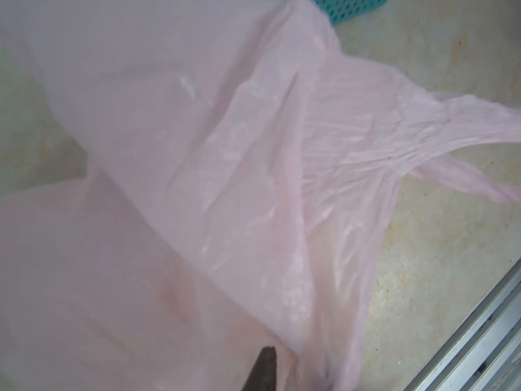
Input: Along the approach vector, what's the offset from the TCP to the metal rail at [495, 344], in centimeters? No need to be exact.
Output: Around 13 centimeters.
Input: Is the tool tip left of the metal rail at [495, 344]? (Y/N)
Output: Y.
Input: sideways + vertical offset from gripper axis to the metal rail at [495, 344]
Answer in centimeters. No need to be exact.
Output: 25 centimeters right; 17 centimeters down.
